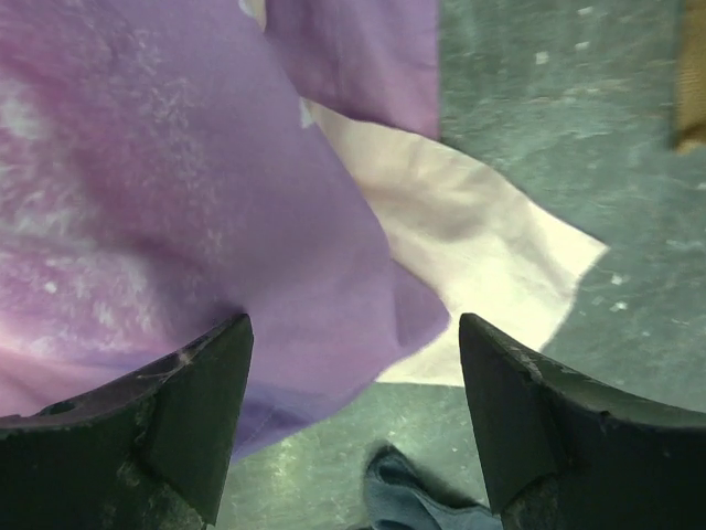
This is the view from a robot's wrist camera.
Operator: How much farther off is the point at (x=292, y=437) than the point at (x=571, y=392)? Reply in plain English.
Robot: by 7 inches
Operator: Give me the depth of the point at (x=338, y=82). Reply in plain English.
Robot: Estimated at 7 inches.
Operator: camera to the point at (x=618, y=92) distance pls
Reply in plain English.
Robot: About 9 inches from the camera.
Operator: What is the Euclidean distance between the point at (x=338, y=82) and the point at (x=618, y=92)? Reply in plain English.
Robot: Best guess: 6 inches.
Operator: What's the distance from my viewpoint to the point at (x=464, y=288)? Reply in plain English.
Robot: It's about 9 inches away.
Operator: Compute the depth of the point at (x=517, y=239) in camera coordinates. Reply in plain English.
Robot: It's roughly 9 inches from the lens.
